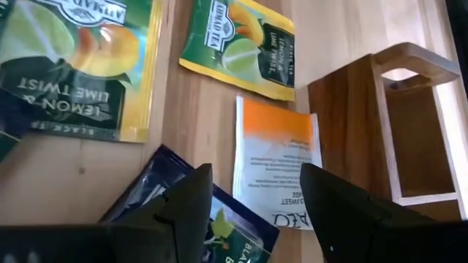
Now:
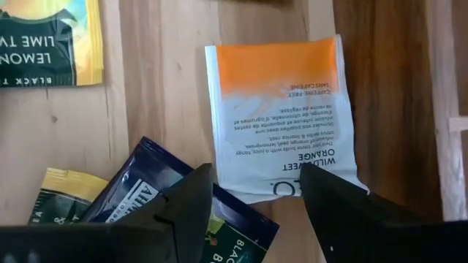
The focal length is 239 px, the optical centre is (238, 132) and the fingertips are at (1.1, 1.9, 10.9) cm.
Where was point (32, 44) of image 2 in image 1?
[86, 96]
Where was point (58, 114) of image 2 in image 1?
[87, 166]
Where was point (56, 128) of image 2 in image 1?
[83, 180]
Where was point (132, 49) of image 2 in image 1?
[173, 117]
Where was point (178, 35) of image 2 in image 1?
[210, 112]
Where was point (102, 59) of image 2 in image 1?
[148, 121]
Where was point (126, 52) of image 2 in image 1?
[167, 118]
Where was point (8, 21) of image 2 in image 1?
[69, 72]
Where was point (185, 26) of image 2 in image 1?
[216, 106]
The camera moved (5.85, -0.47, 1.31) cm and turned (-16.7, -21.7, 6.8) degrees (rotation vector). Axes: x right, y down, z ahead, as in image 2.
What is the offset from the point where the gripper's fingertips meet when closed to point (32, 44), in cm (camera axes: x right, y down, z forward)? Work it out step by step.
In image 1: (86, 96)
Lens distortion: small
With the camera's turn undone = (86, 96) rotated by (16.7, 21.7, -6.8) degrees = (180, 43)
Shift in x = 180 − 32 = 148 px
Pixels from centre = 180 − 238 = -58 px
Depth = (focal length × move right − pixels from centre × move ahead) / shift = (239 × 5.85 − (-58) × 1.31) / 148 = (1398.15 − (-75.98)) / 148 = 1474.13 / 148 = 10.0 cm
Right of the camera = (x − centre x) × depth / focal length = (32 − 238) × 10.0 / 239 = -8.6 cm
Down from the camera = (y − centre y) × depth / focal length = (44 − 132) × 10.0 / 239 = -3.7 cm
From the fingertips = (right, down, depth) − fingertips = (-8.6, -3.7, 10.0) − (1.1, 1.9, 10.9) = (-9.7, -5.6, -0.9) cm
Between the fingers? no
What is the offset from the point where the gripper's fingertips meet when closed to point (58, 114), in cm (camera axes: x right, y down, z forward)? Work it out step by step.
In image 1: (87, 166)
Lens distortion: small
With the camera's turn undone = (87, 166) rotated by (16.7, 21.7, -6.8) degrees = (194, 106)
Shift in x = 194 − 58 = 136 px
Pixels from centre = 194 − 238 = -44 px
Depth = (focal length × move right − pixels from centre × move ahead) / shift = (239 × 5.85 − (-44) × 1.31) / 136 = (1398.15 − (-57.64)) / 136 = 1455.79 / 136 = 10.7 cm
Right of the camera = (x − centre x) × depth / focal length = (58 − 238) × 10.7 / 239 = -8.1 cm
Down from the camera = (y − centre y) × depth / focal length = (114 − 132) × 10.7 / 239 = -0.8 cm
From the fingertips = (right, down, depth) − fingertips = (-8.1, -0.8, 10.7) − (1.1, 1.9, 10.9) = (-9.2, -2.7, -0.2) cm
Between the fingers? no
